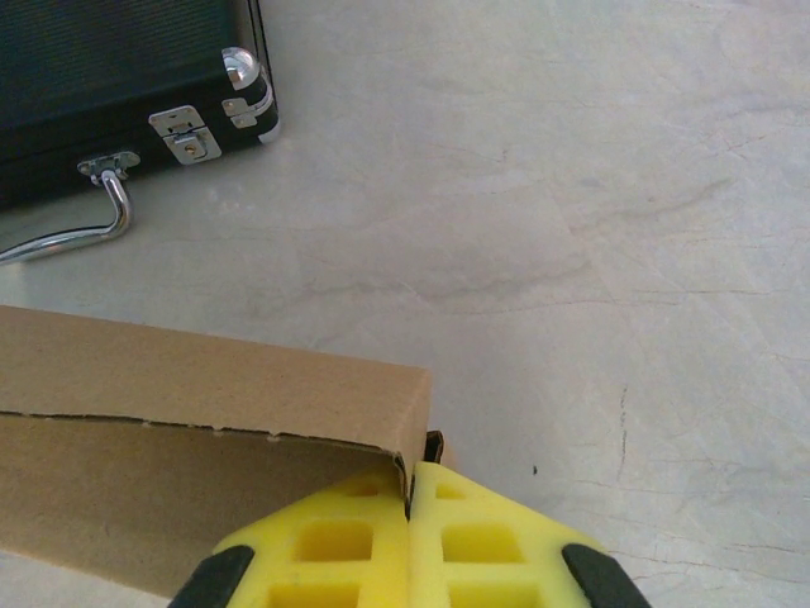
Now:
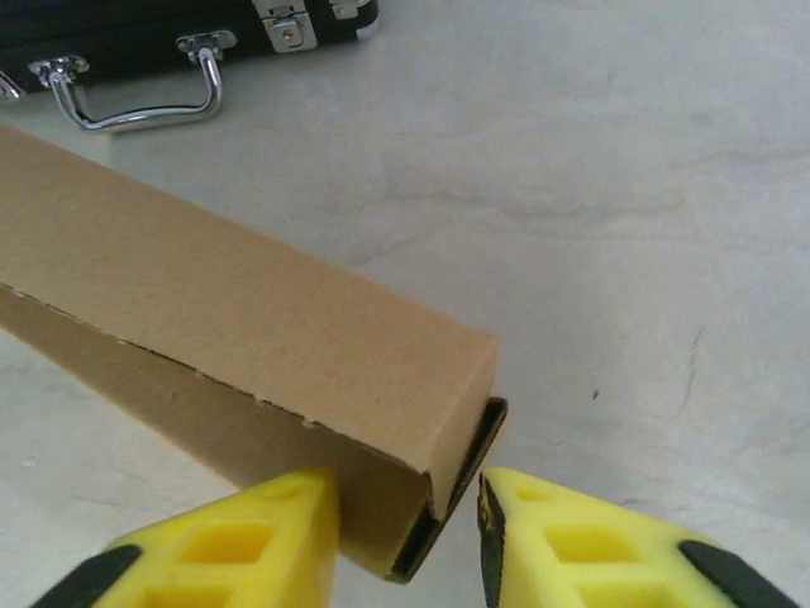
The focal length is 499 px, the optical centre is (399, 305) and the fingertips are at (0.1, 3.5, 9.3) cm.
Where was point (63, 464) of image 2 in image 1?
out of view
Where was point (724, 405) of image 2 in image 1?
[659, 462]
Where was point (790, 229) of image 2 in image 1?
[689, 278]
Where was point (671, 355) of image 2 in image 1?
[601, 418]
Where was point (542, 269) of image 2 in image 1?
[466, 347]
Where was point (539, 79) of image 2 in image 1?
[439, 162]
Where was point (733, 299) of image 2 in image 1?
[650, 353]
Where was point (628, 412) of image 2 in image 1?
[569, 483]
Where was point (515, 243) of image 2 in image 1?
[437, 325]
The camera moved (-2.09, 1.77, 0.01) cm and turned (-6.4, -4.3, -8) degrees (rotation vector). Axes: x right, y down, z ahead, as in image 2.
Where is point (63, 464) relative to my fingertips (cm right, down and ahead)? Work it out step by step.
Match in image 1: out of view, so can't triangulate
Estimated depth ≈ 25.1 cm
Right of the camera ≈ -17.1 cm
Down from the camera ≈ 8.1 cm
From the fingertips = (right, down, depth) − fingertips = (-17.1, 8.1, 25.1) − (0.1, 3.5, 9.3) = (-17.2, 4.6, 15.8) cm
Between the fingers? no
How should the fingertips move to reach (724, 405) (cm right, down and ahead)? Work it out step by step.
Match in image 1: (659, 462)
Lens distortion: small
Without the rotation = (659, 462) rotated by (6.4, 4.3, 8) degrees = (678, 445)
Shift in x = 678 − 724 = -46 px
Pixels from centre = 678 − 399 = 279 px
Depth = (focal length × move right − pixels from centre × move ahead) ÷ shift = (499 × (-2.09) − 279 × 0.01) ÷ (-46) = (-1042.91 − 2.79) ÷ (-46) = -1045.7 ÷ (-46) = 22.7 cm
Right of the camera ≈ 15.0 cm
Down from the camera ≈ 4.6 cm
From the fingertips = (right, down, depth) − fingertips = (15.0, 4.6, 22.7) − (0.1, 3.5, 9.3) = (14.9, 1.1, 13.4) cm
Between the fingers? no
